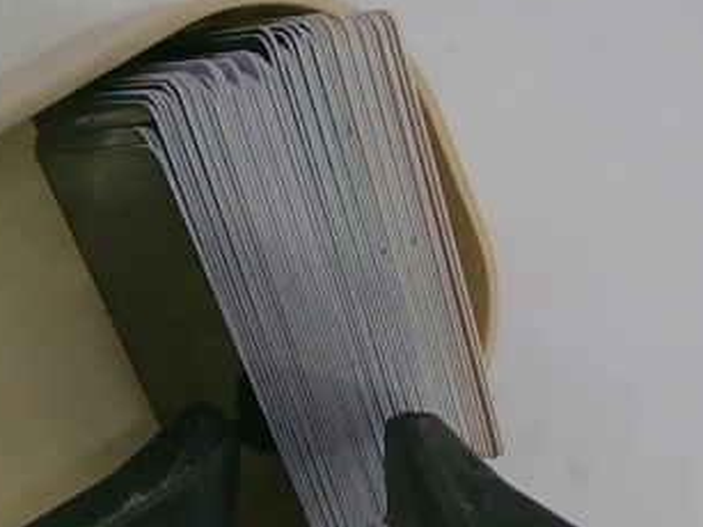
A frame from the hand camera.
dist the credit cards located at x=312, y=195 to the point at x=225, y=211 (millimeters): 14
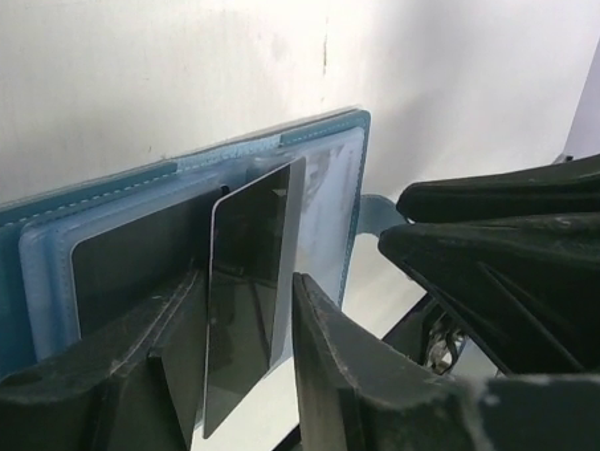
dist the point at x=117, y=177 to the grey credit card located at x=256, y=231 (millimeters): 52
